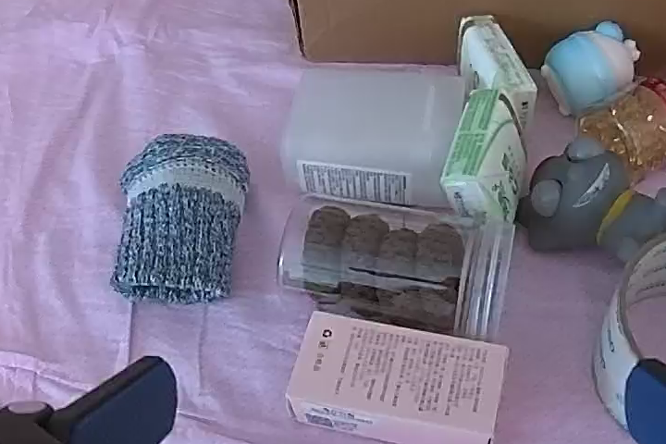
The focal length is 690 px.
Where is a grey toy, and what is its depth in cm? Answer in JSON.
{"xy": [586, 200], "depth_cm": 28.8}
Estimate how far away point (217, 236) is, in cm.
29.2
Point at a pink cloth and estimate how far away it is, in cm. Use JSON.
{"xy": [41, 135], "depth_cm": 36.5}
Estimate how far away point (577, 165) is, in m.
0.295
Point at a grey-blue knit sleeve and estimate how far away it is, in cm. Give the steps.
Location: (184, 228)
Edges: (174, 305), (188, 133)
Size in pixels = sqrt((188 - 174)**2 + (305 - 133)**2) = 173 px
True size ~ 7.8 cm
Depth = focal length * true size / size in pixels = 690 * 7.8 / 173 = 31.1 cm
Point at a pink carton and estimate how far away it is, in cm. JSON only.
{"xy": [401, 382], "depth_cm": 24.6}
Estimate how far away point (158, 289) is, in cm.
29.3
